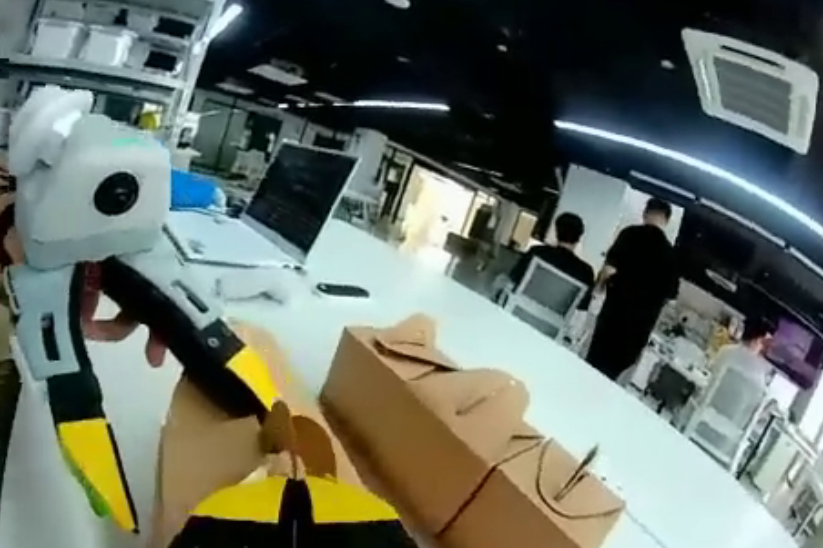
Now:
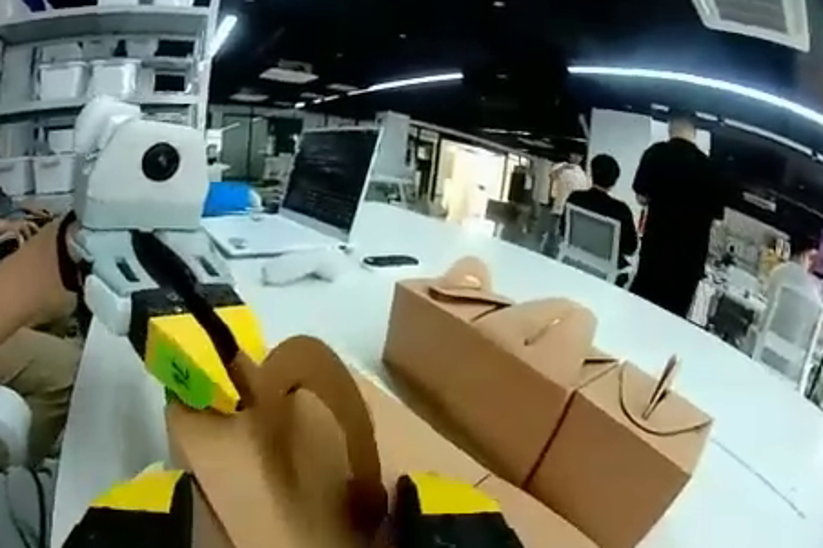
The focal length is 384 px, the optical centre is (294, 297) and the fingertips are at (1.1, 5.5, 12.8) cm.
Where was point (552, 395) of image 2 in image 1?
[473, 466]
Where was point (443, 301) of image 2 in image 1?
[386, 355]
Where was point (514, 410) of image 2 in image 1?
[436, 472]
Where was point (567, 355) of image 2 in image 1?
[495, 430]
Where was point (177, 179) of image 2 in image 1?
[134, 211]
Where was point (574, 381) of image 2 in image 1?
[497, 456]
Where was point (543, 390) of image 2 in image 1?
[466, 460]
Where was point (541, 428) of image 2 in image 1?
[459, 492]
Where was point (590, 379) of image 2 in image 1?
[513, 455]
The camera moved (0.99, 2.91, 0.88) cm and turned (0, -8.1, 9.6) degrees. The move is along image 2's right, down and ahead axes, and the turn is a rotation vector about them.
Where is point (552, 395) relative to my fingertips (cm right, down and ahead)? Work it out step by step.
In image 1: (473, 466)
Lens distortion: too large to triangulate
Depth by eye ≈ 18.5 cm
Right of the camera ≈ 15.3 cm
Down from the camera ≈ 5.8 cm
From the fingertips = (right, down, depth) − fingertips = (15.3, 5.8, 18.5) − (1.1, 5.5, 12.8) = (14.2, 0.3, 5.7) cm
Would the fingertips close on that exact spot? no
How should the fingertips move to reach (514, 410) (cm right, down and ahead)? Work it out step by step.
In image 1: (436, 472)
Lens distortion: too large to triangulate
Depth by eye ≈ 21.4 cm
Right of the camera ≈ 14.4 cm
Down from the camera ≈ 7.4 cm
From the fingertips = (right, down, depth) − fingertips = (14.4, 7.4, 21.4) − (1.1, 5.5, 12.8) = (13.3, 1.9, 8.6) cm
Would the fingertips close on that exact spot? no
